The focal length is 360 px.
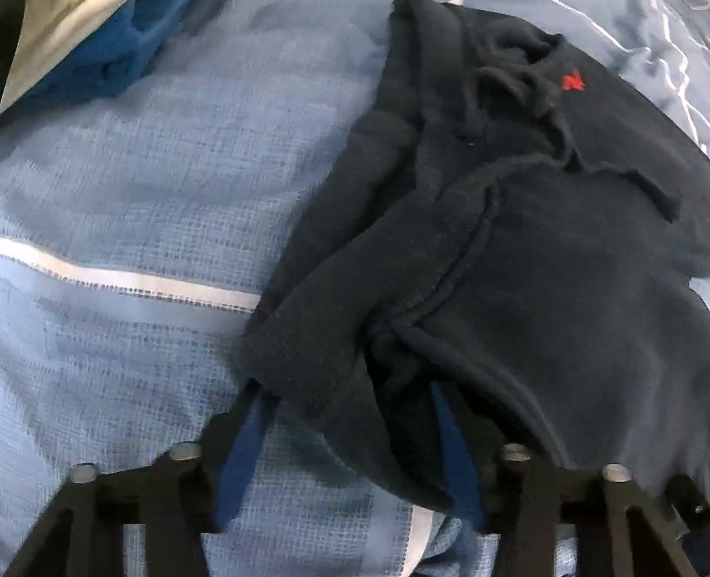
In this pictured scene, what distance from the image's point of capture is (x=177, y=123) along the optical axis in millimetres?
122

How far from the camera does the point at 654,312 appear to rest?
13.1 centimetres

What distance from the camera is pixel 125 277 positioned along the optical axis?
4.16 inches

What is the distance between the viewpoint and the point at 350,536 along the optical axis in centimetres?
10.4

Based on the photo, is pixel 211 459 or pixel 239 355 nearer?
pixel 211 459

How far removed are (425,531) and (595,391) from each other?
0.08 m

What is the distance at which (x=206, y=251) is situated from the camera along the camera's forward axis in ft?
0.38

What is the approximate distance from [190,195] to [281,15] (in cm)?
11.3

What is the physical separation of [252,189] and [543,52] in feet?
0.58

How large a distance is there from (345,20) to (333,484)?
0.21 m

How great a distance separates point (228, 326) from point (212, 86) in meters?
0.10

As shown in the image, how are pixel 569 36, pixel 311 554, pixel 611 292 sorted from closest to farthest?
pixel 311 554
pixel 611 292
pixel 569 36

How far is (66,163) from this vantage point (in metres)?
0.10

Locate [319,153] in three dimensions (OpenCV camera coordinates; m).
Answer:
(-0.014, -0.052, 0.133)

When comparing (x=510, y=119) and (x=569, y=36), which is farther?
(x=569, y=36)

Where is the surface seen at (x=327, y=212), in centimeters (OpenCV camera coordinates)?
(-1.0, -2.6, 12.3)

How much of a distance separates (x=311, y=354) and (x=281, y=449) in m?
0.04

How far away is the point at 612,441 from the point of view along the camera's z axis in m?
0.10

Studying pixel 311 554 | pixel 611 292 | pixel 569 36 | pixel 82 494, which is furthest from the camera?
pixel 569 36

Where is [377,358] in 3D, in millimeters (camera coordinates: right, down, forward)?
(7, 22, 110)

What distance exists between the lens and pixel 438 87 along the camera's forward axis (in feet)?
0.44

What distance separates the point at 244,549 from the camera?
3.76 inches

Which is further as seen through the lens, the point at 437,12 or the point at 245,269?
the point at 437,12
